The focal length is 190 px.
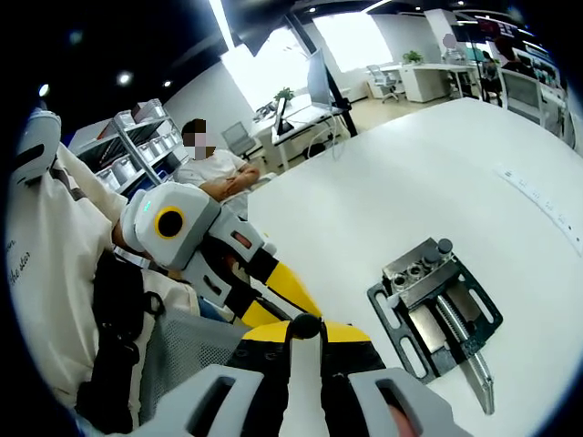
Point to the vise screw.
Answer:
(460, 341)

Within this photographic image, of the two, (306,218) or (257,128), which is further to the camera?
(257,128)

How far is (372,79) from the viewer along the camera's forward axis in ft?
9.362

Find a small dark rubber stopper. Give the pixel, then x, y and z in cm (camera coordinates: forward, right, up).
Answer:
[304,324], at (12.2, 0.3, -6.5)

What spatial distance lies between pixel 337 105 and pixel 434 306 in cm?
75.5

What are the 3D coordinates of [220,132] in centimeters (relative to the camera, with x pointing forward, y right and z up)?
(331.3, -162.3, 199.1)

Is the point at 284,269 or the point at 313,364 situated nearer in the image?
the point at 284,269

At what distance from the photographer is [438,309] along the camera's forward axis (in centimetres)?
15.8

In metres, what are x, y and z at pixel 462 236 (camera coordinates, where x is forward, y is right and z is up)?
(0.216, 0.243, -0.009)

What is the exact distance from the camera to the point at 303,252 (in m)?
0.349

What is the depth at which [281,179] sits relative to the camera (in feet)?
1.994

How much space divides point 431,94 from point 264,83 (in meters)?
3.070

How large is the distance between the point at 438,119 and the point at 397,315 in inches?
25.83

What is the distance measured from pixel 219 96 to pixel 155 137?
1622 mm

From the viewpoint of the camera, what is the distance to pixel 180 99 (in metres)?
2.668

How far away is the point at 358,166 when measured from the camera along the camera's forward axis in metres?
0.462

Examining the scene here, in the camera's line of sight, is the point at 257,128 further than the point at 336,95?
Yes

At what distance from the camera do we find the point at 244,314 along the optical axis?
0.435ft

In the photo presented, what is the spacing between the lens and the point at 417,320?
16.4 cm
